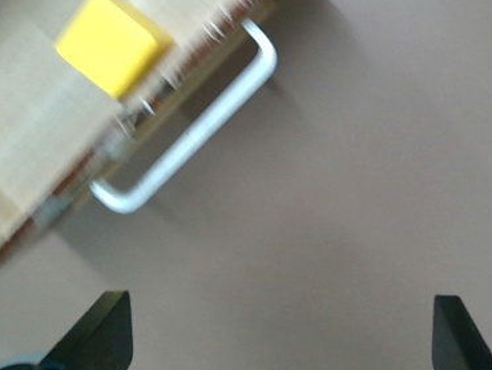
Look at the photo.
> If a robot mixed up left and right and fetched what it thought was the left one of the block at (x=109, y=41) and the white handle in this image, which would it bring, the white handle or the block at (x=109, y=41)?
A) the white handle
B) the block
A
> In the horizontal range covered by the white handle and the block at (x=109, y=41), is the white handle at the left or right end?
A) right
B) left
A
